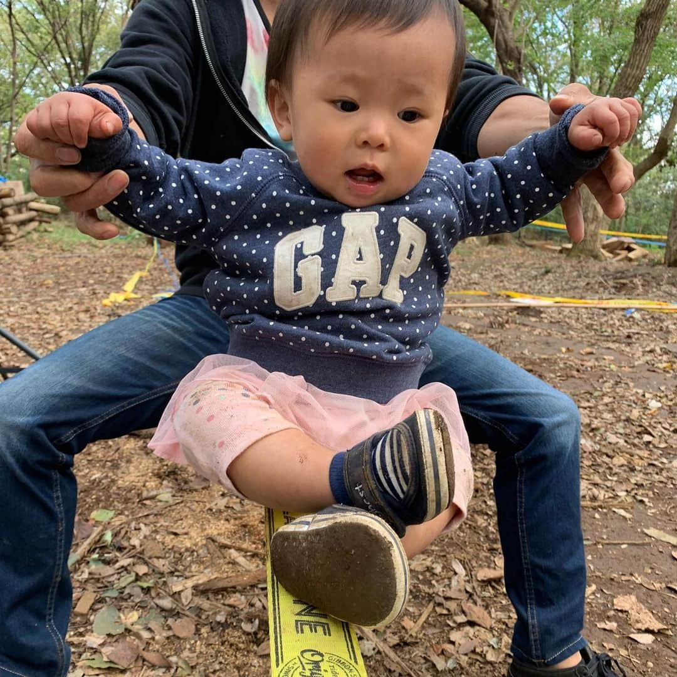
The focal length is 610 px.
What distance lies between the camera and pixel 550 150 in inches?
60.4

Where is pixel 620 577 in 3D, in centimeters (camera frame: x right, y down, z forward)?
(105, 89, 227)

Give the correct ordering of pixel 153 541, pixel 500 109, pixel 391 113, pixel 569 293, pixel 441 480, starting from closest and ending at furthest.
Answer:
1. pixel 441 480
2. pixel 391 113
3. pixel 500 109
4. pixel 153 541
5. pixel 569 293

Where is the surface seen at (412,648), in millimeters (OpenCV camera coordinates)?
(238, 1000, 1980)

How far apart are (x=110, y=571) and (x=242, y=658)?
2.20 ft

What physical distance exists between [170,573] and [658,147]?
10628 millimetres

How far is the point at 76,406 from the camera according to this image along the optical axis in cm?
148

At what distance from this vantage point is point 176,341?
1.75 m

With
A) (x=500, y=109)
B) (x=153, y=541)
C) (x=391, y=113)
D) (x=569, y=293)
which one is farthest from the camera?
(x=569, y=293)

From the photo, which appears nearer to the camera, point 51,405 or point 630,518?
point 51,405

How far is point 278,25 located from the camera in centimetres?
149

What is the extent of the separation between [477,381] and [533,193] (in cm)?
54

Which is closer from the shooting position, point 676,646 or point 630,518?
point 676,646

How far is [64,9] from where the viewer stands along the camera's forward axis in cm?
1396

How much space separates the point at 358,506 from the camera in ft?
3.73

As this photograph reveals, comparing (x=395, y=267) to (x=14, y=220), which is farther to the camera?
(x=14, y=220)

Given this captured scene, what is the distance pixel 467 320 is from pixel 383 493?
4.61 m

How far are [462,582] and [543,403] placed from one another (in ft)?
3.12

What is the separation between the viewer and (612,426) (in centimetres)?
343

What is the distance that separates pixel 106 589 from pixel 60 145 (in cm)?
165

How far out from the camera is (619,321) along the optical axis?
557 cm

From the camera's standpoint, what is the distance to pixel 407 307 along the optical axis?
1558mm

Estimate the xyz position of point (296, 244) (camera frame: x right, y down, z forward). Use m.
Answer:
(-0.10, -0.23, 1.49)
